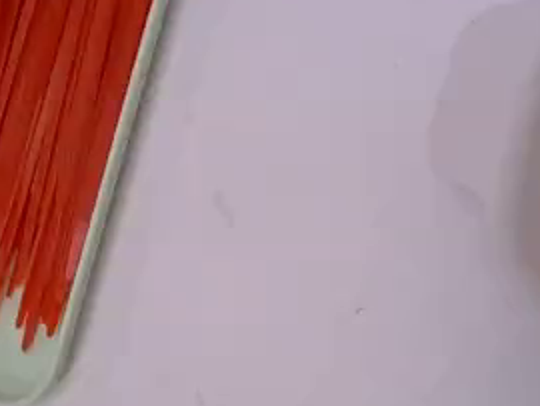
### I'd like the distance from the camera to the point at (x=511, y=337). (Unit: millimeters)
286

### How far does the point at (x=163, y=367) lie from the point of view of this shot in millimeters?
337

### Depth to the point at (x=35, y=53), please. (Unit: millimeters)
373

